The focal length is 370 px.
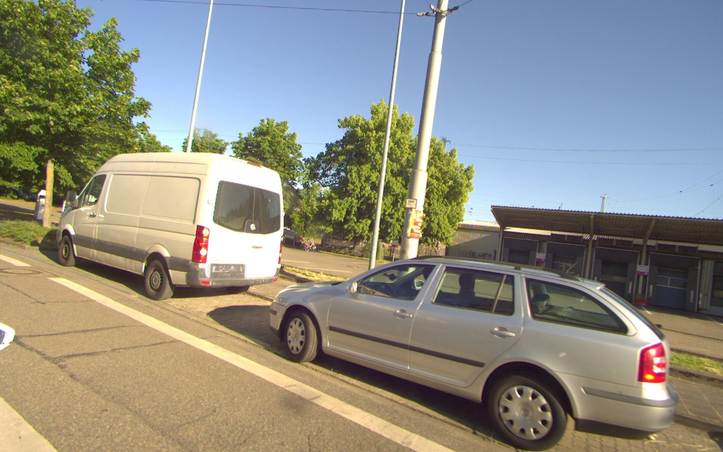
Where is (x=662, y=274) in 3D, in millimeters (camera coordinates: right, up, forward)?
(19492, -2403, 24174)

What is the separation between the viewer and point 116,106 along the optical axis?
11.2 m

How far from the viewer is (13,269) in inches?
289

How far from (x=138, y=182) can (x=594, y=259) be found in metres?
27.3

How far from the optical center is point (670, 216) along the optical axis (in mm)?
20620

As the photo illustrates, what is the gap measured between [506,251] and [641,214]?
29.8 ft

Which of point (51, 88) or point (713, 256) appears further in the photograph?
point (713, 256)

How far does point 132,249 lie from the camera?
6932 millimetres

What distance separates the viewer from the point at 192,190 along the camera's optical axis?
248 inches

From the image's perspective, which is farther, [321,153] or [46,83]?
[321,153]

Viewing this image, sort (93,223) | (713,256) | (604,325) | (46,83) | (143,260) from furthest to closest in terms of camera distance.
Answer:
1. (713,256)
2. (46,83)
3. (93,223)
4. (143,260)
5. (604,325)

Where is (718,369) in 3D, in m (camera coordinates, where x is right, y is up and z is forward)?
(5.87, -2.12, 6.14)

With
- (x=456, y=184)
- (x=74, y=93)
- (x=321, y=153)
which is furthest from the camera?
(x=321, y=153)

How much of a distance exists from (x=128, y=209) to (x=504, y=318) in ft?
22.9

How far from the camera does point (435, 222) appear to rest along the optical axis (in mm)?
32817

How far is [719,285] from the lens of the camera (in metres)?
22.7

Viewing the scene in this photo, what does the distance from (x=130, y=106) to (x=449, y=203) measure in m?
28.2

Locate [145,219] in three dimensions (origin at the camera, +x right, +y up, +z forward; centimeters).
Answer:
(-399, 30, 682)

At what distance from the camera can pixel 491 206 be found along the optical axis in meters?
25.9

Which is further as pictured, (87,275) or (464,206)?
(464,206)

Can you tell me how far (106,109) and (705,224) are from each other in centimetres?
2846

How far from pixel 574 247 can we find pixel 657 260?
4.64 meters

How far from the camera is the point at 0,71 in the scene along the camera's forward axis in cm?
1101
